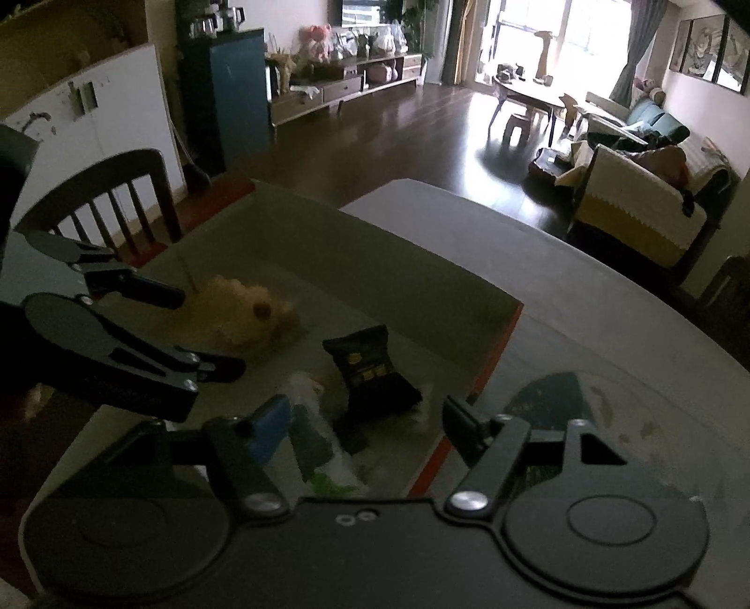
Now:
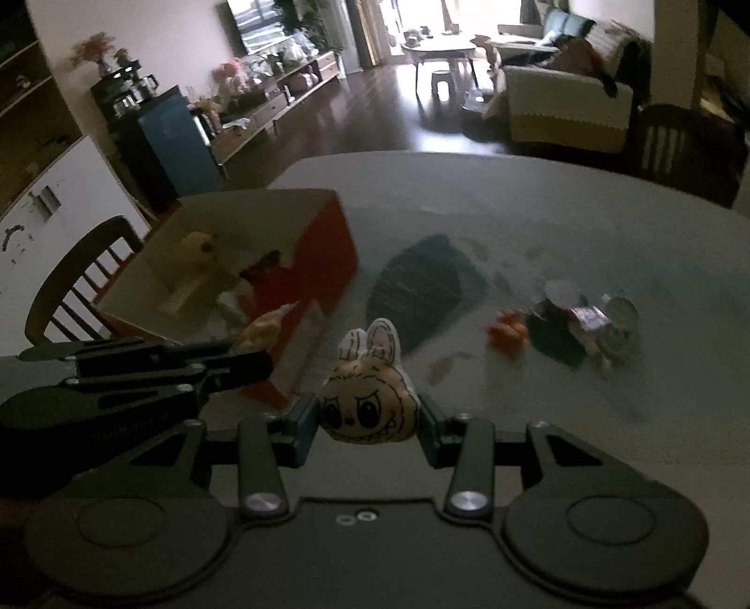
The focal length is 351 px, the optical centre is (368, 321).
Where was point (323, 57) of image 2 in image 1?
[411, 57]
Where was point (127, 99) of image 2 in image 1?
[207, 22]
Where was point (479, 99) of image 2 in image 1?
[551, 159]
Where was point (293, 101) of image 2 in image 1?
[366, 89]
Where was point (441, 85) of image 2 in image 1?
[516, 130]
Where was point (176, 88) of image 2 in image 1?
[261, 31]
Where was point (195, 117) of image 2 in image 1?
[267, 68]
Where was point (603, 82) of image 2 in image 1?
[684, 197]
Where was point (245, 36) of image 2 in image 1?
[345, 8]
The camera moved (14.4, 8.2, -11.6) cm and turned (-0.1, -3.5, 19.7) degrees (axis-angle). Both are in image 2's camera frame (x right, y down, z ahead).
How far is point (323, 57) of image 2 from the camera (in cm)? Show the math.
Same point in image 1: (411, 57)
Lens distortion: too large to triangulate
Estimated depth: about 303.8 cm
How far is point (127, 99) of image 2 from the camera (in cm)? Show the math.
Same point in image 1: (207, 22)
Lens distortion: too large to triangulate
Estimated depth: about 144.6 cm
